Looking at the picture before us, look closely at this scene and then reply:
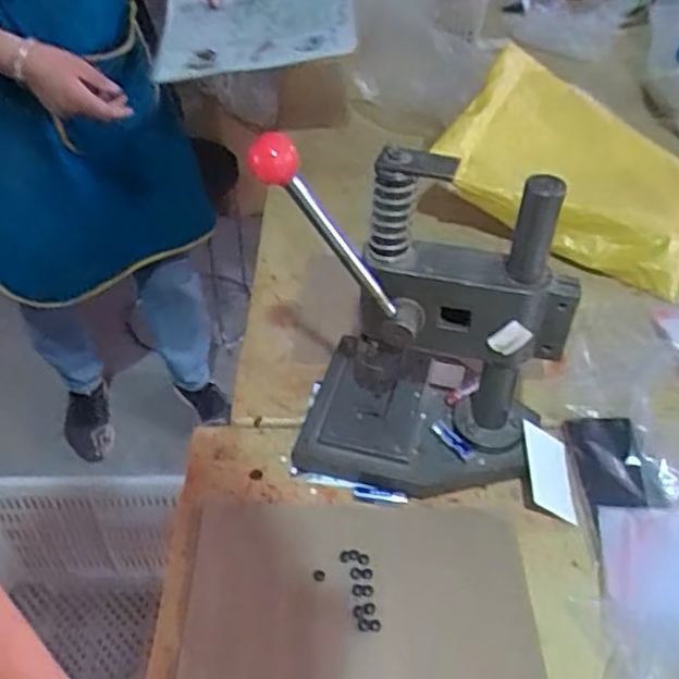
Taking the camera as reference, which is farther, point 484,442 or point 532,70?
point 532,70

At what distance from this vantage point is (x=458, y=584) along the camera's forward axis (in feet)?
1.939

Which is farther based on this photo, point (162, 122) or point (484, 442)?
point (162, 122)

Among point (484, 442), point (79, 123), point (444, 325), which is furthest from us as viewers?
point (79, 123)

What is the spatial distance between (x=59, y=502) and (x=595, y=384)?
39.85 inches

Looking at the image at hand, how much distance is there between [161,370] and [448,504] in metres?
1.282

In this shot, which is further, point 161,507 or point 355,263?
point 161,507

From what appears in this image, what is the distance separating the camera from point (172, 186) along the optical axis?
131.1 centimetres

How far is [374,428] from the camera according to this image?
676 mm

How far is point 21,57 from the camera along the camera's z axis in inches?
34.98

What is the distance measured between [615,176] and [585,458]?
604mm

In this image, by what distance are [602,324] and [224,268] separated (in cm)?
137.7

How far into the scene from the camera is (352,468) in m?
0.664

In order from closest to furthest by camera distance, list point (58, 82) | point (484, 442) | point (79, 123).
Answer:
point (484, 442) → point (58, 82) → point (79, 123)

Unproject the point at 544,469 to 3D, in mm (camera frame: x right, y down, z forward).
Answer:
(192, 121, 656)

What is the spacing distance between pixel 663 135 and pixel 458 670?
121.2cm

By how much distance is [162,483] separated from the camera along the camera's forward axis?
1185 mm

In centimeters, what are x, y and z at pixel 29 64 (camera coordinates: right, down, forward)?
(-40.0, -35.5, 90.9)

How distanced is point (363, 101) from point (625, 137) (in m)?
0.446

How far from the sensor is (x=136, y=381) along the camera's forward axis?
1.802 metres

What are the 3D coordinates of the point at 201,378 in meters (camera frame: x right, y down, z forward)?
(-0.322, 0.090, 1.645)

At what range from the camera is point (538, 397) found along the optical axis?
2.499 ft

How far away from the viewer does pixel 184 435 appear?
5.585 feet
